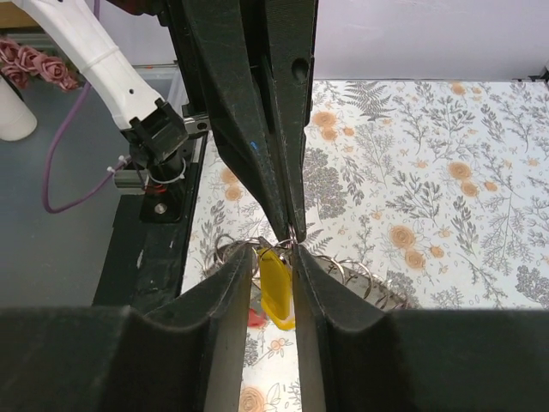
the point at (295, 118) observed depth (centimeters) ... 15.3
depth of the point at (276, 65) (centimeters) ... 14.4
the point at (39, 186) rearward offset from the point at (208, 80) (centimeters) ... 44.6
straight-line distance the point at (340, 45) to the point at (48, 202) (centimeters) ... 64.6
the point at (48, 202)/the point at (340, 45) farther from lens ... point at (340, 45)
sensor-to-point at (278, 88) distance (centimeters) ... 14.8
